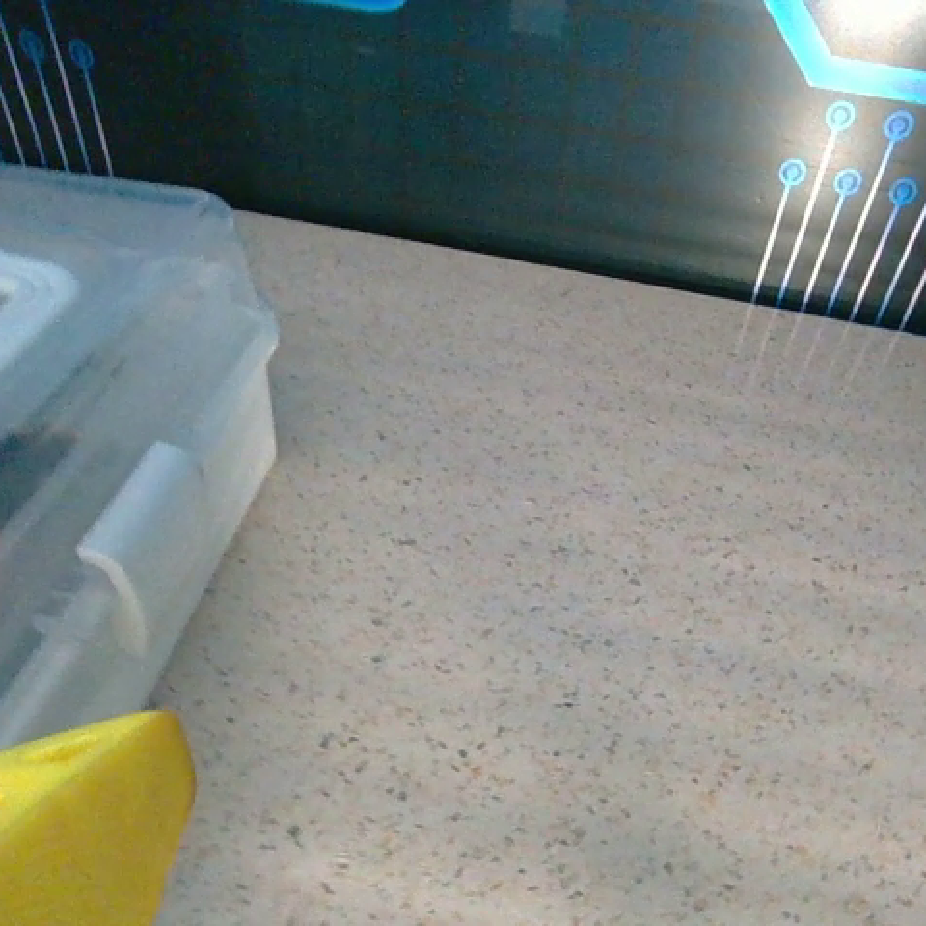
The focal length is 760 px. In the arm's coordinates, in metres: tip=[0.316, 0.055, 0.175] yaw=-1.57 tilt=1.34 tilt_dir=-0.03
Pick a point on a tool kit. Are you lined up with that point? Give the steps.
Tool kit: at (78, 435)
Spot straight below the gripper: below the image
Offset right in the image ≈ -0.135 m
Offset up in the image ≈ 0.127 m
Image right, in the arm's axes = (cos(yaw), sin(yaw)) = (cos(-1.57), sin(-1.57)) = (0.001, -1.000)
Image up, in the arm's axes = (-sin(yaw), cos(yaw)) = (1.000, 0.001)
Move = offset right × image right + offset up × image up = -0.135 × (0.001, -1.000) + 0.127 × (1.000, 0.001) = (0.127, 0.135) m
Goal = tip + move = (0.316, 0.055) + (0.127, 0.135) = (0.443, 0.190) m
Distance to move = √(0.127² + 0.135²) = 0.185 m
Lined up (within 0.02 m)? 0.185 ≥ 0.02, so no
